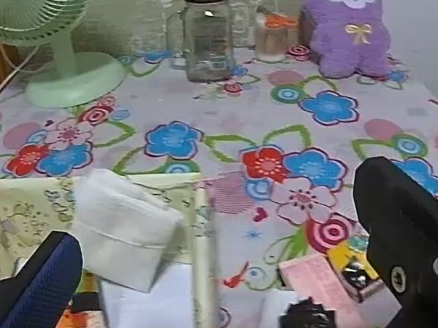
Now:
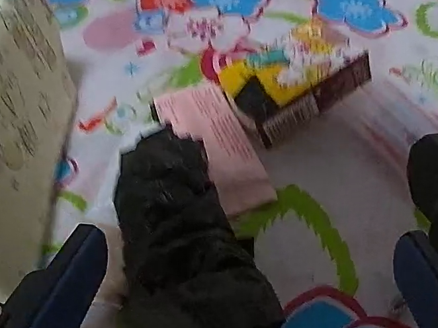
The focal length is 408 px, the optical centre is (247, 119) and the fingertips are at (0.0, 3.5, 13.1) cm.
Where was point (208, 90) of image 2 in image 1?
[317, 258]
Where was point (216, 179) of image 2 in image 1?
out of view
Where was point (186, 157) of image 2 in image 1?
[326, 321]
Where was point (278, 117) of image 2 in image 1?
[371, 285]
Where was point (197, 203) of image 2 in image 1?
out of view
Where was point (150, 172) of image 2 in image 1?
out of view
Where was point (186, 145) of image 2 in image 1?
[324, 313]
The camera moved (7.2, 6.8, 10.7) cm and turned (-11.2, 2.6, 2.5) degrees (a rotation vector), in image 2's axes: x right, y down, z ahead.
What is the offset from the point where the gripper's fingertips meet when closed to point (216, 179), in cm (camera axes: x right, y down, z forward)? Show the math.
In image 1: out of view, so can't triangulate
Depth ≈ 19.4 cm
Right of the camera = (x - centre x) * depth / focal length = (216 - 247) * 19.4 / 408 = -1.5 cm
Down from the camera = (y - centre y) * depth / focal length = (179 - 119) * 19.4 / 408 = 2.9 cm
Offset = (right, down, depth) - fingertips = (-1.5, 2.9, 19.4) - (0.0, 3.5, 13.1) = (-1.5, -0.6, 6.3) cm
Is that point where the fingertips would close? no
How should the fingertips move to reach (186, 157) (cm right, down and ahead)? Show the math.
In image 1: (326, 321)
Lens distortion: too large to triangulate
Depth ≈ 16.5 cm
Right of the camera = (x - centre x) * depth / focal length = (186 - 247) * 16.5 / 408 = -2.5 cm
Down from the camera = (y - centre y) * depth / focal length = (157 - 119) * 16.5 / 408 = 1.5 cm
Offset = (right, down, depth) - fingertips = (-2.5, 1.5, 16.5) - (0.0, 3.5, 13.1) = (-2.5, -2.0, 3.4) cm
Is that point where the fingertips would close? no
